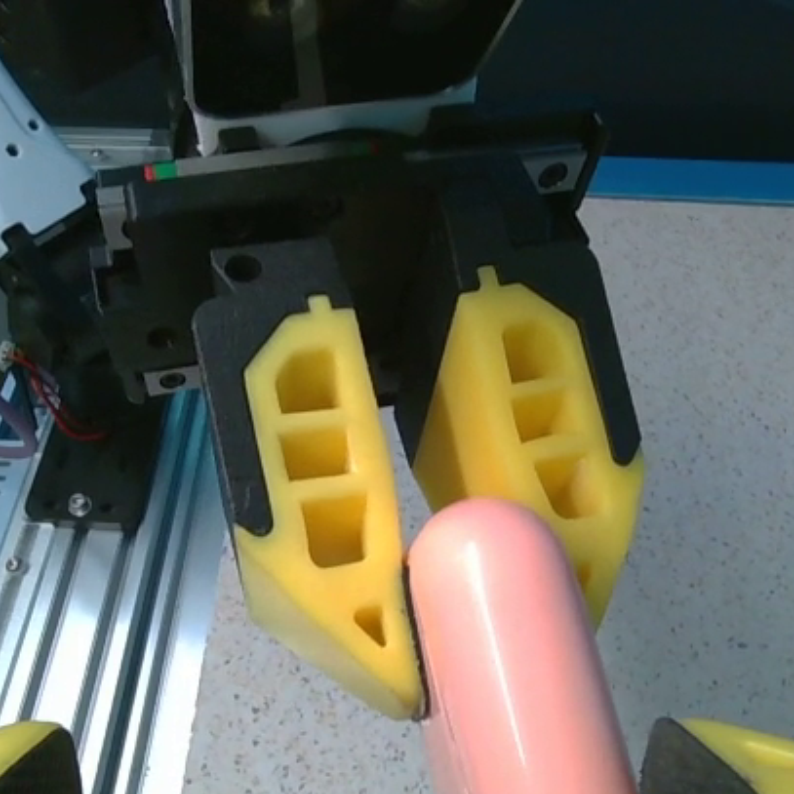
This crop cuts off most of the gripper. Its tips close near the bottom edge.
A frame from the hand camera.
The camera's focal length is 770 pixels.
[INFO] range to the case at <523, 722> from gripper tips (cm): 2
